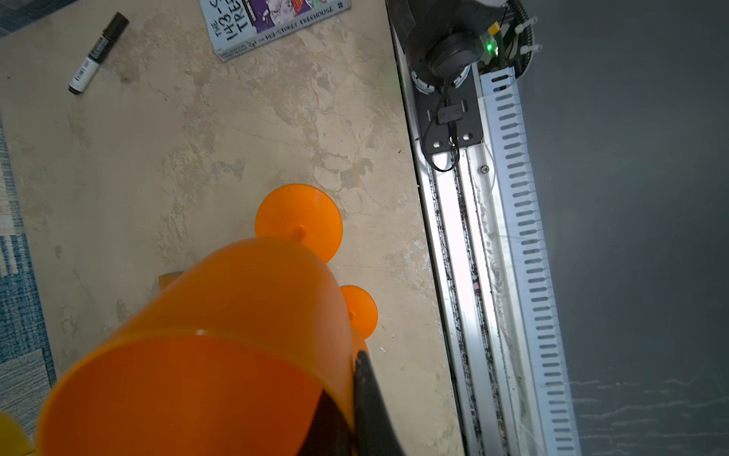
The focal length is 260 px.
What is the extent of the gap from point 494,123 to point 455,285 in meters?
0.195

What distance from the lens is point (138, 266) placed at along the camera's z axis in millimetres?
426

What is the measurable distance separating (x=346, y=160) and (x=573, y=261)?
0.298m

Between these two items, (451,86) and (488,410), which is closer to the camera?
(451,86)

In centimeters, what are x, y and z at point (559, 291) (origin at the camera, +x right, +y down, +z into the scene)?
(25.1, 7.9, 30.4)

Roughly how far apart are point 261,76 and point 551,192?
403 mm

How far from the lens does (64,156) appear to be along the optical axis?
44.6cm

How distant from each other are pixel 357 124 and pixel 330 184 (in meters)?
0.083

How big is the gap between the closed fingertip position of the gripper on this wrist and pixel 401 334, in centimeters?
27.8

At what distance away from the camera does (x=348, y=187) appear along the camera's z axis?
34.9 cm

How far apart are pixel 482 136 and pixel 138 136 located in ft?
1.680

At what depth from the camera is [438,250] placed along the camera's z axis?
332mm

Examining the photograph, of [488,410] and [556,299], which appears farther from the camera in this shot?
[488,410]

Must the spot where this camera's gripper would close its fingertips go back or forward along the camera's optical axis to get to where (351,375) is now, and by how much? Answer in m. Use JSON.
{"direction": "back", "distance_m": 0.019}

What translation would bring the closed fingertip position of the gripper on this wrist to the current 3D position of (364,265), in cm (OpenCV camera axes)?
(2.1, 0.7, 25.7)

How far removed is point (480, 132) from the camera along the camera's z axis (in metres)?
0.305

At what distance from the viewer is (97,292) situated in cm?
44.8

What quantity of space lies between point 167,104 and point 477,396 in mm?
596

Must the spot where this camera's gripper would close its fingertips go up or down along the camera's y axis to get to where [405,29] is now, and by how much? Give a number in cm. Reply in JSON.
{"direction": "up", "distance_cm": 18.5}

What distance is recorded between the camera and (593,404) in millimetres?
303

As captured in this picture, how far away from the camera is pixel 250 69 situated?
0.368 meters

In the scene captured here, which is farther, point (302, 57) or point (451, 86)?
point (302, 57)

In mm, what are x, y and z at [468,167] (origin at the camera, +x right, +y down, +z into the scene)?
(148, -62, 318)

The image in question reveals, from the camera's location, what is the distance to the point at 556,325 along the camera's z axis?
0.307 m

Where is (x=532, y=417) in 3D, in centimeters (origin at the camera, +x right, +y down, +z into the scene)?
(22.8, 22.9, 31.8)
